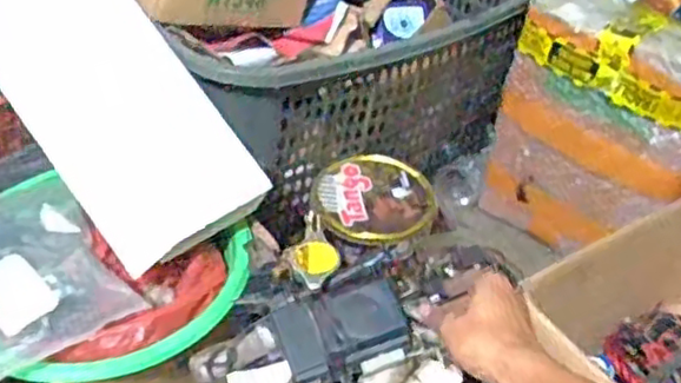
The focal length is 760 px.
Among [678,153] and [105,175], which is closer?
[105,175]

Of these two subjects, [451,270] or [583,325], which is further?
[583,325]

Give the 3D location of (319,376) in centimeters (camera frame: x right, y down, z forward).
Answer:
(-1.6, 14.5, 60.0)

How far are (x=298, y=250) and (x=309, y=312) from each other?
0.187ft

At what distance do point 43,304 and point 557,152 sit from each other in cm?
64.7

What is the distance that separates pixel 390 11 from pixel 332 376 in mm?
542

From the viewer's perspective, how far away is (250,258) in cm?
72.1

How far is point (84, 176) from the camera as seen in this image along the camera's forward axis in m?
0.713

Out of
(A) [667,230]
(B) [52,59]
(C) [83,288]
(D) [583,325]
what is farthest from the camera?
(D) [583,325]

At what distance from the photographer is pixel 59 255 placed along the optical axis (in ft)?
2.283

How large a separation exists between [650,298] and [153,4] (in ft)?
2.320

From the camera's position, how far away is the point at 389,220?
2.881ft

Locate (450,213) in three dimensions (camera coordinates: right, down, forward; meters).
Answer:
(0.165, 0.033, 1.124)

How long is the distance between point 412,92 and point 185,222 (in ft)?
1.512

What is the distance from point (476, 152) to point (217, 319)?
525 mm

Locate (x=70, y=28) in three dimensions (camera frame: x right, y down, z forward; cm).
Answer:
(-26.8, -16.2, 75.6)

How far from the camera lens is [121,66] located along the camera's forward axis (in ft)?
2.471

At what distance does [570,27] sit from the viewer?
2.902ft

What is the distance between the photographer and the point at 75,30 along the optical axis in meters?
0.758

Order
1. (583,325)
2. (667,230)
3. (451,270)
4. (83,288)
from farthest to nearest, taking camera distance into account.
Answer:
(583,325)
(667,230)
(451,270)
(83,288)

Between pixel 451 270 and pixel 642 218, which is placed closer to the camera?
pixel 451 270

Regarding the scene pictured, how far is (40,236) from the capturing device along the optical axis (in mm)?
704

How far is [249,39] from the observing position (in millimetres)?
906
